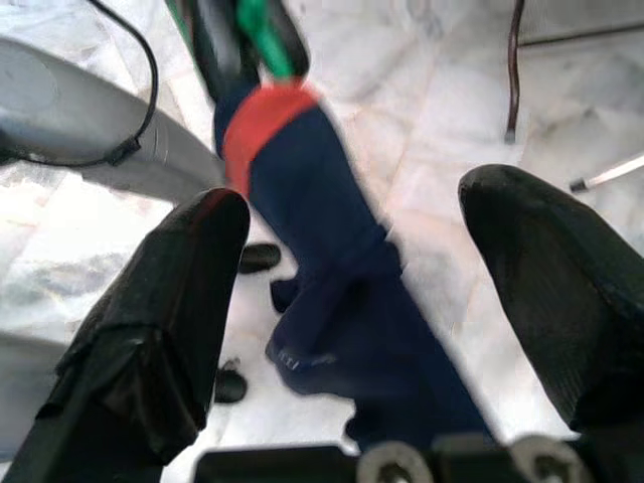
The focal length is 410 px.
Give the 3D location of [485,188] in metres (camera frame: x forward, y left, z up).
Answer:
(0.092, -0.037, 0.011)

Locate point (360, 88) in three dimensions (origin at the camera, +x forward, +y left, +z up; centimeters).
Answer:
(104.8, -9.9, 38.8)

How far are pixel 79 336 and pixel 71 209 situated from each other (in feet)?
3.520

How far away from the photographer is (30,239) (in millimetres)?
949

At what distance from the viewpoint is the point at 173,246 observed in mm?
68

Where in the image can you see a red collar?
[259,120]

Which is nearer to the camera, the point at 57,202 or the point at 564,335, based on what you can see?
the point at 564,335

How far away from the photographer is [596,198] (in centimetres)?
94.8

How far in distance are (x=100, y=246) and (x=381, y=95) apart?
0.772 metres

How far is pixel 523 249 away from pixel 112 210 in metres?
1.040

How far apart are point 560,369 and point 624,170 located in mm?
1122

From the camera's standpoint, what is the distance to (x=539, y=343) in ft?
0.246

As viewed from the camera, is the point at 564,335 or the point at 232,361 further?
the point at 232,361

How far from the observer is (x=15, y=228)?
0.964 metres

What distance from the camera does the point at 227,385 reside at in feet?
2.585

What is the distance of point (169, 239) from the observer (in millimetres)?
69

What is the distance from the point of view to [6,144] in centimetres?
30.2

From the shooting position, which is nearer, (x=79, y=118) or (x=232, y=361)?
(x=79, y=118)
